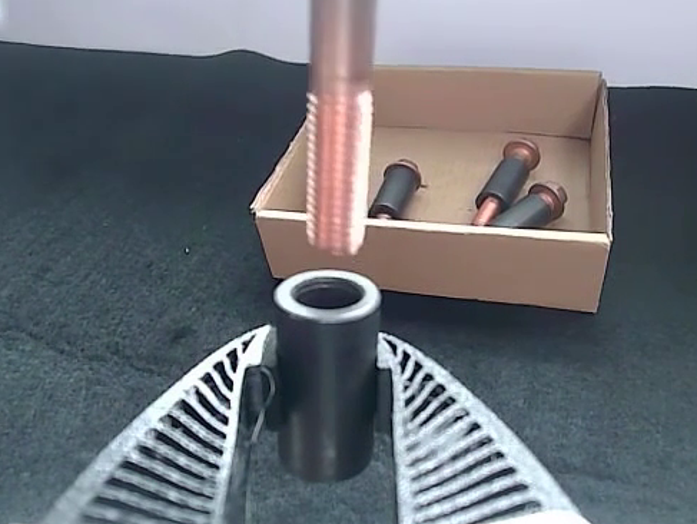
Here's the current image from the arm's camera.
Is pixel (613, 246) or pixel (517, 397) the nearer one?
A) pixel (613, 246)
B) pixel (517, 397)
B)
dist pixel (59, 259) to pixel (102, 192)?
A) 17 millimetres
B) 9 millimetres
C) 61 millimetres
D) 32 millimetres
C)
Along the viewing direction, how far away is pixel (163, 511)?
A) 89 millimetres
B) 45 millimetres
A)
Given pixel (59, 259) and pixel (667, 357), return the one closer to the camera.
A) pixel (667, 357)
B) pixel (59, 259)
A)
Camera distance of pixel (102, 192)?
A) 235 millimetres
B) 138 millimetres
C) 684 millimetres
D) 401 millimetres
D)
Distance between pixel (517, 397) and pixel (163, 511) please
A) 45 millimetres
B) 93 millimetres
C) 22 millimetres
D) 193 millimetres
D)
